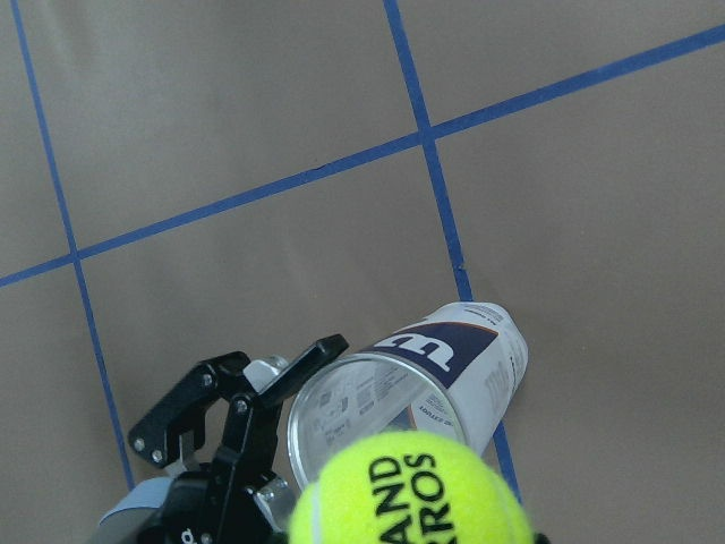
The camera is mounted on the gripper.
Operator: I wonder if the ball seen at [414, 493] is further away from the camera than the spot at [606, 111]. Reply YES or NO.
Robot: NO.
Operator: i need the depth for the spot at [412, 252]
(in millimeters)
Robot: Approx. 404 mm.
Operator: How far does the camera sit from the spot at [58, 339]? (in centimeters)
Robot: Approx. 56.5 cm.
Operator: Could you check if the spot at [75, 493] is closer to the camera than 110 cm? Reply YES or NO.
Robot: YES.
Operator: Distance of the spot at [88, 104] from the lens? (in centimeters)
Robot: Approx. 51.7 cm.
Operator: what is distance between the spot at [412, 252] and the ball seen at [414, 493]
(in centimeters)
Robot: Approx. 29.0 cm.
